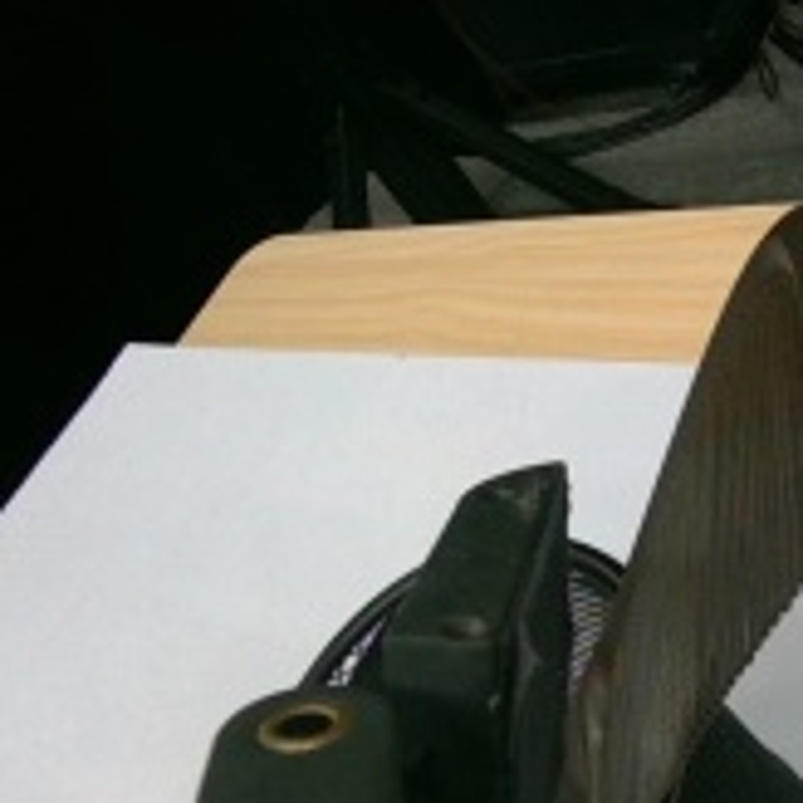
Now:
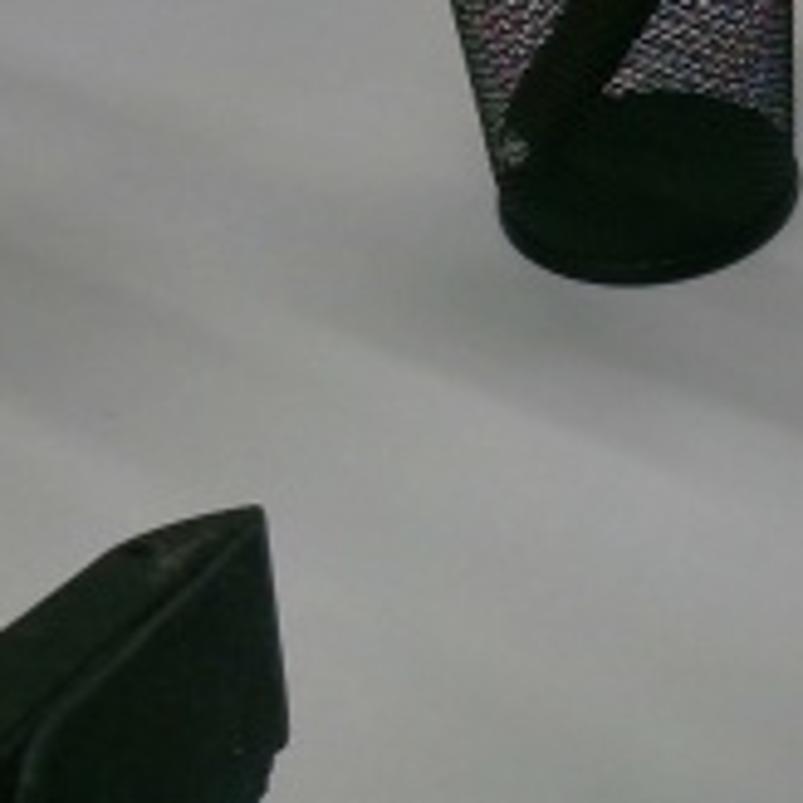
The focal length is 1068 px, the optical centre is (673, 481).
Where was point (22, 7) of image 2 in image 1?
[39, 691]
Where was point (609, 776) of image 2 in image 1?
out of view
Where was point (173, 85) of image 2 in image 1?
[187, 791]
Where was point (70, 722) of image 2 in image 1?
on the gripper
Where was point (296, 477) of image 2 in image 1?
out of view
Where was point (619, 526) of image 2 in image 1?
out of view
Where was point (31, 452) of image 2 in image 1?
out of view
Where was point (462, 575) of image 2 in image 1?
out of view
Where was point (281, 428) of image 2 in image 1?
out of view
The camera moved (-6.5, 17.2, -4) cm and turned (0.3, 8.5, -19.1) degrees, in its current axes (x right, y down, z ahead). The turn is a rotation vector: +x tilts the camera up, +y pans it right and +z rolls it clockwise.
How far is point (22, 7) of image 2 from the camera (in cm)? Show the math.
In image 1: (39, 691)
Lens distortion: small
Corrected for the turn = (39, 691) rotated by (-0.3, -8.5, 19.1) degrees = (-237, 449)
Parallax in y = 449 − 7 = 442 px
Pixels from centre = 449 − 481 = -32 px
Depth = (focal length × move down − pixels from centre × move ahead) / parallax = (1068 × 17.2 − (-32) × (-4)) / 442 = (18369.6 − 128) / 442 = 18241.6 / 442 = 41.3 cm
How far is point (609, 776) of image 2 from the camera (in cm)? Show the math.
In image 1: out of view, so can't triangulate
Estimated depth ≈ 18.5 cm
